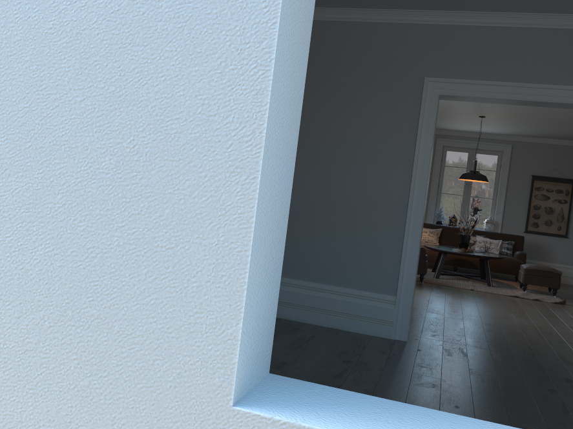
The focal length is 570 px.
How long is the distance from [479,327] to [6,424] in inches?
212

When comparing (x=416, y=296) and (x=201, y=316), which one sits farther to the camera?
(x=416, y=296)

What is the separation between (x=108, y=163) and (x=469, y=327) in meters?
5.33

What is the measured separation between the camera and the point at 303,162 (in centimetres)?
506

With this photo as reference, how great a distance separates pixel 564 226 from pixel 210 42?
1150 cm

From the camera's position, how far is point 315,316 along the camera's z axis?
16.4ft

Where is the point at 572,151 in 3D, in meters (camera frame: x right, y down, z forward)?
(5.48, -1.22, 11.05)

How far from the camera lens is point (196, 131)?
3.13 feet

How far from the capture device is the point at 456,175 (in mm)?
11670

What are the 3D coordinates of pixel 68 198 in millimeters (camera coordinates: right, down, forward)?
(-393, -29, 1025)

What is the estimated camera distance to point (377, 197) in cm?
488

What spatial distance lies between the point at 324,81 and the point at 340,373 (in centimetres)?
254

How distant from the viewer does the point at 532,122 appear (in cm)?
952

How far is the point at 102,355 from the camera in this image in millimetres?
1008

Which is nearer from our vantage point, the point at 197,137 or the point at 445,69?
the point at 197,137

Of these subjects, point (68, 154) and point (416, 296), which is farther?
point (416, 296)

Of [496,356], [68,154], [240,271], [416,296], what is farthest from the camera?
[416,296]

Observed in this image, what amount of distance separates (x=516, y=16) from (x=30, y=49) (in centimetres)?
435

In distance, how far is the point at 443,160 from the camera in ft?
38.5

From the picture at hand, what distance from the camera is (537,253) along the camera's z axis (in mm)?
11230

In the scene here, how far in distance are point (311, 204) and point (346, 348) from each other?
4.35 ft

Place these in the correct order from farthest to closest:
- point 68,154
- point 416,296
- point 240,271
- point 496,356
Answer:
point 416,296 > point 496,356 > point 68,154 > point 240,271

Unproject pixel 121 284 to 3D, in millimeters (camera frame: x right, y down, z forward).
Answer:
(-287, 121, 996)
